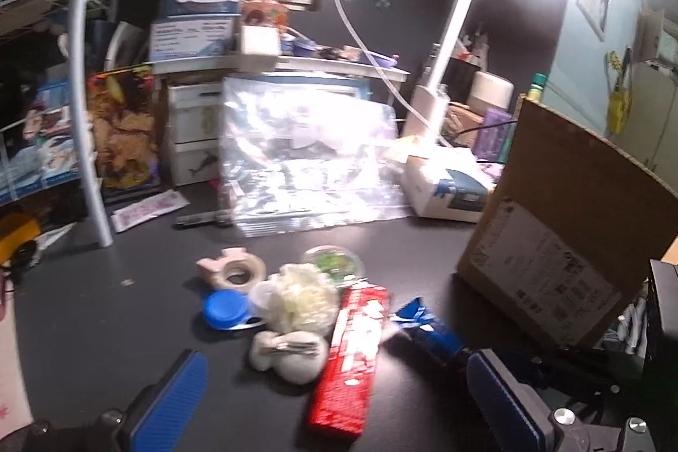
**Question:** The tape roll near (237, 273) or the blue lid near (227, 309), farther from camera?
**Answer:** tape roll

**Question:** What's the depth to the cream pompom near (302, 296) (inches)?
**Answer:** 7.9

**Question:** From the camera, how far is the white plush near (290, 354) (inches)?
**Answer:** 7.0

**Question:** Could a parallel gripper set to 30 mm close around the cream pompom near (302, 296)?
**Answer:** nope

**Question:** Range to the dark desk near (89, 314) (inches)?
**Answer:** 7.1

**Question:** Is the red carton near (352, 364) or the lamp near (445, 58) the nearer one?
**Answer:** red carton

